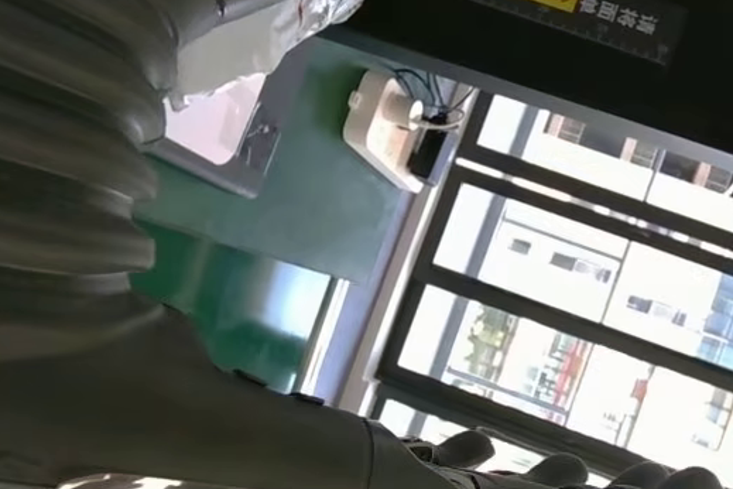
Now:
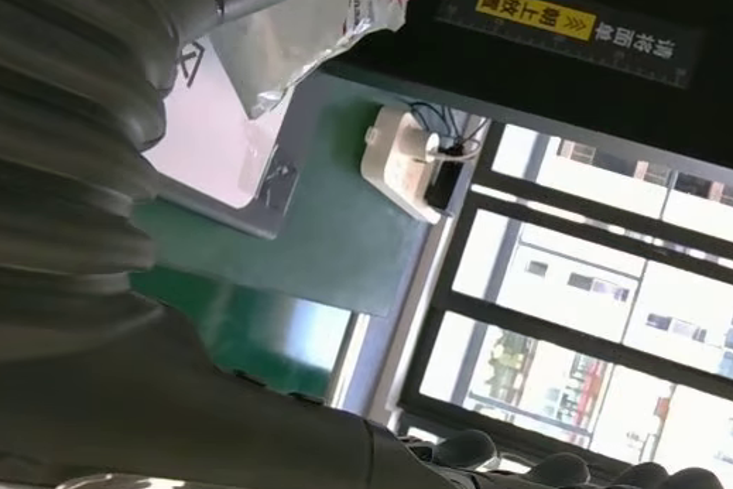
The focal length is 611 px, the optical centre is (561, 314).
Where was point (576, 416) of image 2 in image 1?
[554, 394]
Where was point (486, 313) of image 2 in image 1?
[467, 288]
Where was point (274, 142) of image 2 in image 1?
[256, 99]
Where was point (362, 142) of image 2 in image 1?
[345, 106]
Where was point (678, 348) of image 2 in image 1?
[658, 330]
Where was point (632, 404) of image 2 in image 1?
[610, 385]
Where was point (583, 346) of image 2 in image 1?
[564, 325]
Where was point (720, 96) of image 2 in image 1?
[707, 76]
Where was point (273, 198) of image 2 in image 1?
[254, 156]
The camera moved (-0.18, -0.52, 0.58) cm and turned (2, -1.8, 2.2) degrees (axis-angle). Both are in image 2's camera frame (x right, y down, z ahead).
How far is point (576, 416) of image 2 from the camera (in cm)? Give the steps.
In image 1: (554, 394)
Lens distortion: small
With the camera's turn undone = (554, 394) rotated by (-2, 1.8, -2.2) degrees = (577, 416)
Parallax in x = 577 - 576 = 1 px, too small to triangulate
Depth by eye ~ 320.7 cm
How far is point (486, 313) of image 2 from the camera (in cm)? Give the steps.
In image 1: (467, 288)
Lens distortion: small
With the camera's turn undone = (467, 288) rotated by (-2, 1.8, -2.2) degrees = (486, 313)
Parallax in x = 486 - 486 = 0 px, too small to triangulate
Depth by eye ~ 340.7 cm
